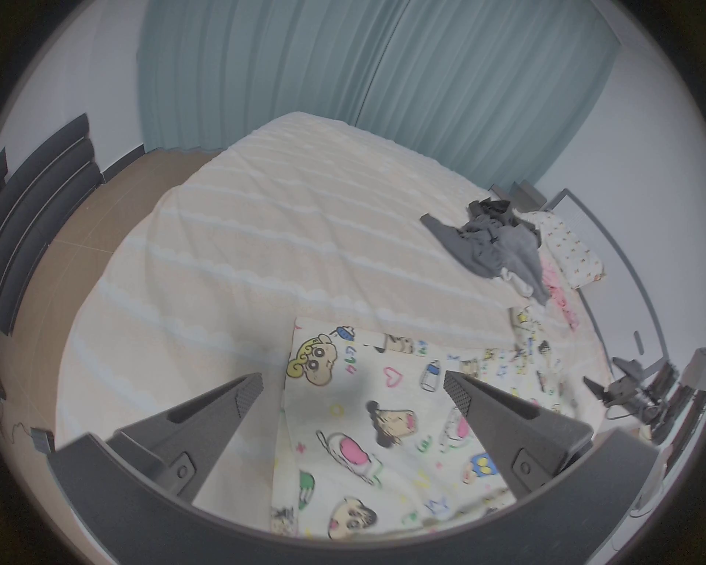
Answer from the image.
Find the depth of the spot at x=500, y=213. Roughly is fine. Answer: 47 centimeters
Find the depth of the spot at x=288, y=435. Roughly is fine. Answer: 13 centimeters
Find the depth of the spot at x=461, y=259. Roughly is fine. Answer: 36 centimeters
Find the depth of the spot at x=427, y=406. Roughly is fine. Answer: 17 centimeters
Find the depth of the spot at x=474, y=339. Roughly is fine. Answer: 25 centimeters
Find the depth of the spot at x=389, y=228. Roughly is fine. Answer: 34 centimeters
